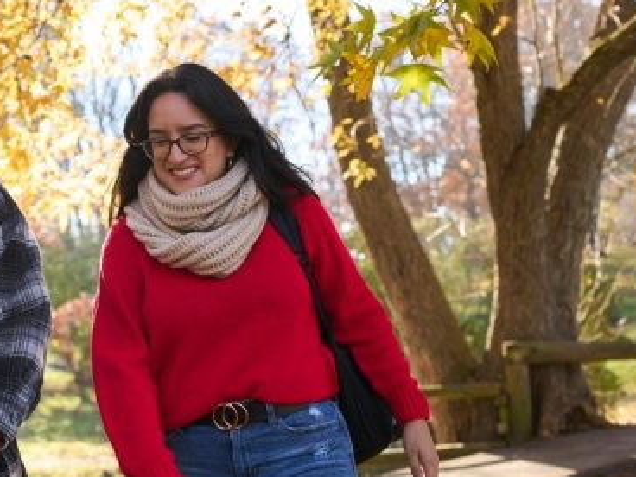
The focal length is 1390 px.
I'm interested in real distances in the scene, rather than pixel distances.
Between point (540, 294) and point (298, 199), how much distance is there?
37.6 feet

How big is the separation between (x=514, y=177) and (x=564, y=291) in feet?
4.90

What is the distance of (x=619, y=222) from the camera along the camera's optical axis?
47908 mm

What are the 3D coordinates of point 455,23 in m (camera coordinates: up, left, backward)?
(0.60, -0.38, -3.90)

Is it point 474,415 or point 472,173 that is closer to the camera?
point 474,415

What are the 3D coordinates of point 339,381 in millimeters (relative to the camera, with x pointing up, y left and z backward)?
(-335, -51, -3256)

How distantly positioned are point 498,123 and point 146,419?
1138cm

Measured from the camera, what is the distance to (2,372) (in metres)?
3.03

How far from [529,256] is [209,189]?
11442 millimetres

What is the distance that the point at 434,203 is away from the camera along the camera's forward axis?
1765 inches

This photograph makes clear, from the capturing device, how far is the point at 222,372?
3.08 m

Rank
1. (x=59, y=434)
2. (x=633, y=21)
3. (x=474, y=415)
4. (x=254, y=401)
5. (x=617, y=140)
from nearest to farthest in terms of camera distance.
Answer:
(x=254, y=401), (x=633, y=21), (x=474, y=415), (x=59, y=434), (x=617, y=140)

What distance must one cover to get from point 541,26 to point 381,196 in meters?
16.4

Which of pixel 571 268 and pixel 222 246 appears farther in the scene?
pixel 571 268

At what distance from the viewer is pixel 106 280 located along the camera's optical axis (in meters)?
3.18

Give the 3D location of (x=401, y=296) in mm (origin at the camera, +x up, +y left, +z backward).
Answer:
(-622, -897, -14910)

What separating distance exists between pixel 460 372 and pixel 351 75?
11196 mm

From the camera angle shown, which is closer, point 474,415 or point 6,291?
point 6,291

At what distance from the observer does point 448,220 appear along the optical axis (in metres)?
34.0

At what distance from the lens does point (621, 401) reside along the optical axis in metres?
22.5

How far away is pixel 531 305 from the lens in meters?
14.6

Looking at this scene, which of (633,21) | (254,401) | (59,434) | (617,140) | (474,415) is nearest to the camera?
(254,401)

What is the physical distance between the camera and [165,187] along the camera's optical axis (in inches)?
129
